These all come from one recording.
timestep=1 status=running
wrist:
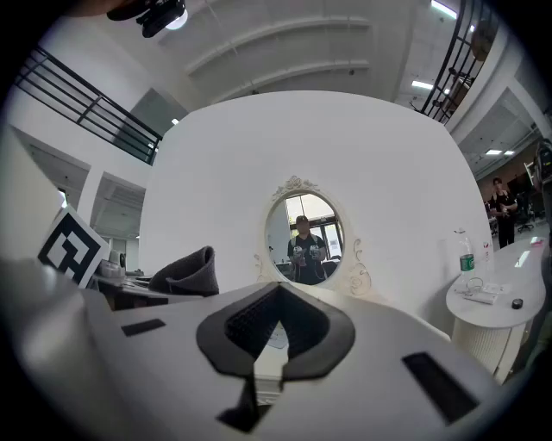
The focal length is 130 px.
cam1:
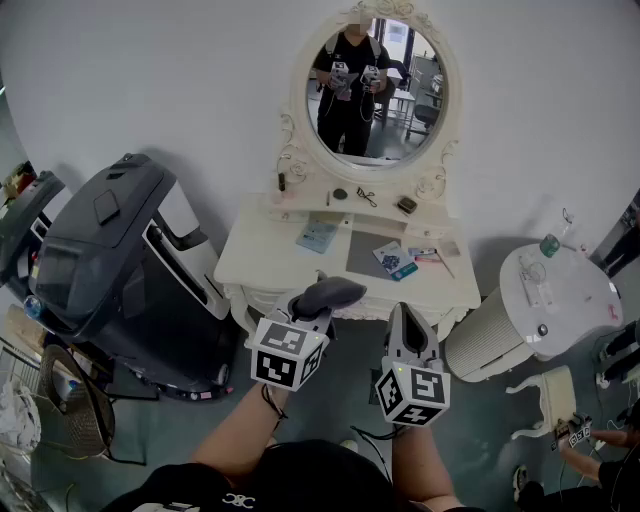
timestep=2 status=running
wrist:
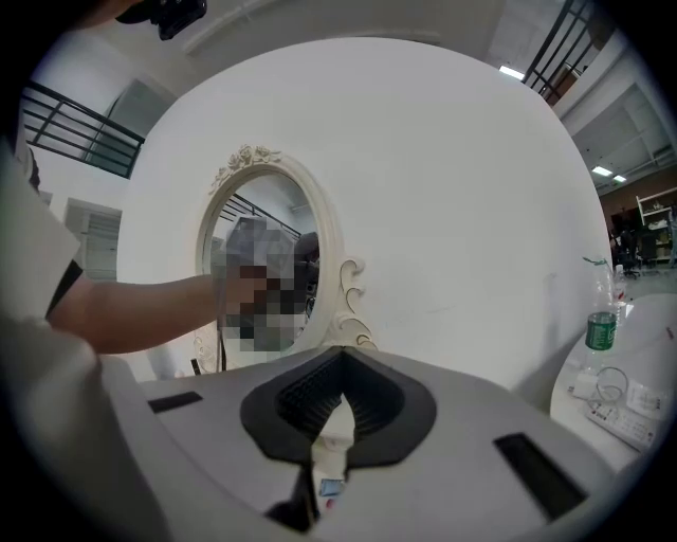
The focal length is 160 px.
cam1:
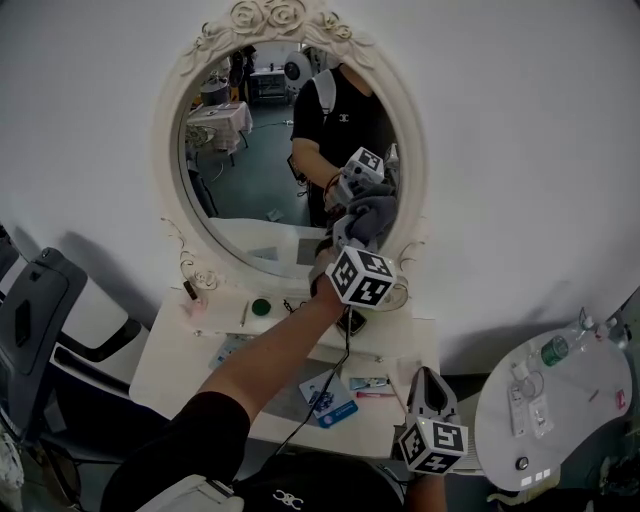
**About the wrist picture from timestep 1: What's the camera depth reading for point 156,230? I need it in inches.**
44.2 inches

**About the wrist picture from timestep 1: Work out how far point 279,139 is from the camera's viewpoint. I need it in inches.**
34.7 inches

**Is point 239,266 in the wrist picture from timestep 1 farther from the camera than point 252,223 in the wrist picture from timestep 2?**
Yep

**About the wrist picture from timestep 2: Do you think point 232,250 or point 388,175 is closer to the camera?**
Point 232,250

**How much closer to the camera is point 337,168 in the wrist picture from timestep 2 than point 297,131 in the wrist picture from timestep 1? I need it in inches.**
20.0 inches

